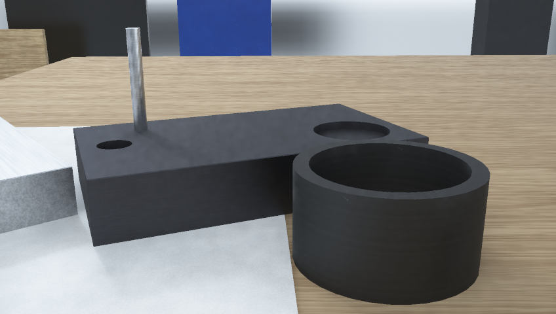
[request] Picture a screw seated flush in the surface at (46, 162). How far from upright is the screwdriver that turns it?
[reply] 0°
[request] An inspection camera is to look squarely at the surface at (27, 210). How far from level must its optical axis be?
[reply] 0°
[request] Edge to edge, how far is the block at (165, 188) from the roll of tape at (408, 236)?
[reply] 0.7 inches
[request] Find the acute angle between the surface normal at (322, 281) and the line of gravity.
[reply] 90°
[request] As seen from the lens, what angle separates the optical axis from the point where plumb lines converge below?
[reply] 73°
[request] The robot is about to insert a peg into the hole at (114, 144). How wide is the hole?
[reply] 0.8 inches
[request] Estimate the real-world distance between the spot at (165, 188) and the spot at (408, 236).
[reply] 5.2 inches
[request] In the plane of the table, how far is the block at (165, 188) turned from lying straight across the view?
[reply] 23°
